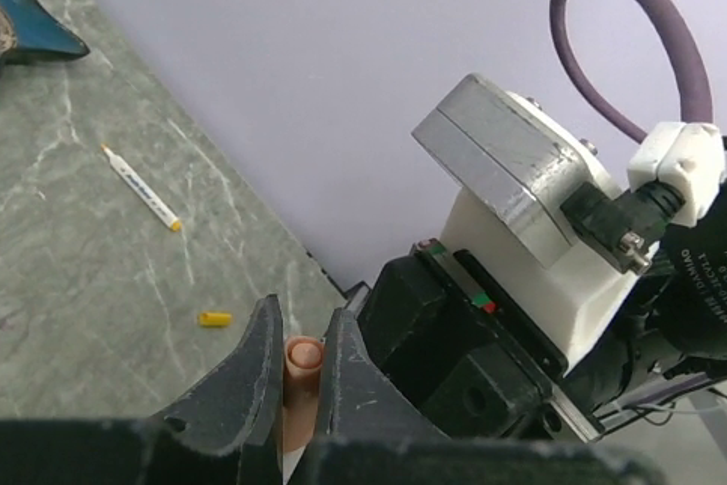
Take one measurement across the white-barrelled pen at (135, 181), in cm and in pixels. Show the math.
Real size ≈ 11.4 cm
Edges: (101, 145), (179, 229)
Apparent size = √((179 − 101)² + (229 − 145)²) = 115 px
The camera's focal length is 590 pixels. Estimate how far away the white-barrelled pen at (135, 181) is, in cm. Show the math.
Distance from the camera = focal length × real size ÷ apparent size = 590 × 11.4 ÷ 115 = 58.5 cm
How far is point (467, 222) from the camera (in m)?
0.19
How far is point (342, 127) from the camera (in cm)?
72.4
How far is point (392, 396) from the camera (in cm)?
8.8
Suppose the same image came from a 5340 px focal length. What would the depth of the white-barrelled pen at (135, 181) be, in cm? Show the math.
Distance from the camera = focal length × real size ÷ apparent size = 5340 × 11.4 ÷ 115 = 529.4 cm
